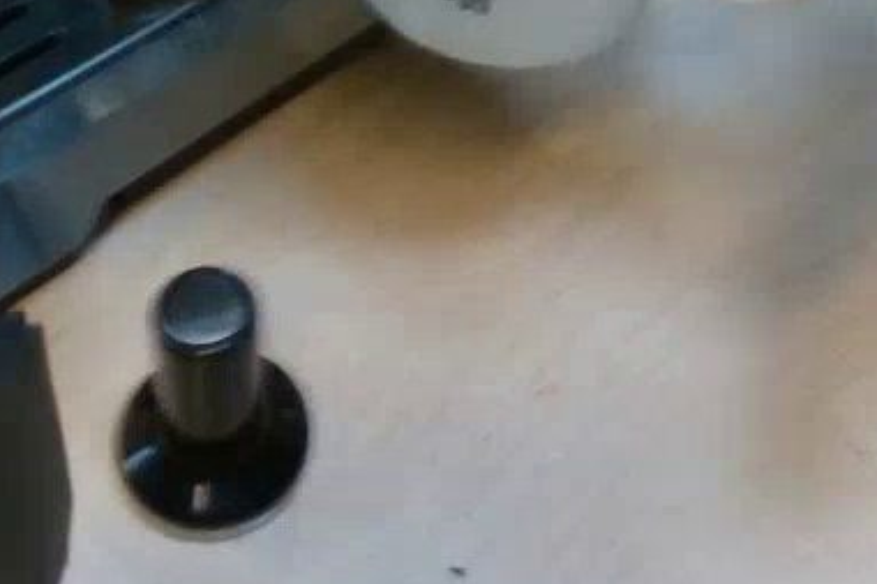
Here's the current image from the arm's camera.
If this photo were flipped top-to-bottom, on which side would the black-knob tamper appear, right or left? left
Suppose a robot must pull the black-knob tamper, not push it, so it lines up with the image centre. Which side of the black-knob tamper should the gripper hold, left or right? right
